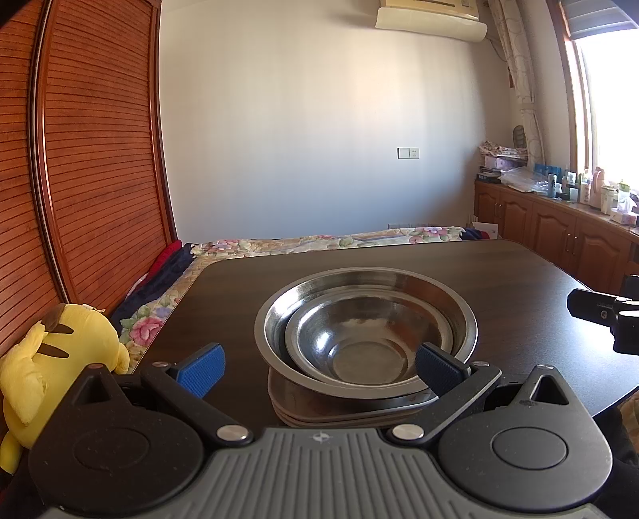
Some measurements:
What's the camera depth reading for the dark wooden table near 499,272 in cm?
Roughly 44.0 cm from the viewpoint.
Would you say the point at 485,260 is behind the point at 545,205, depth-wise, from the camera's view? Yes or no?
No
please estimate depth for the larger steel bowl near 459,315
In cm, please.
It's about 20.5 cm away.
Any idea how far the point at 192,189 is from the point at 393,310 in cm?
222.9 cm
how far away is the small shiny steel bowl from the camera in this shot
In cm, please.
That's 25.8 cm.
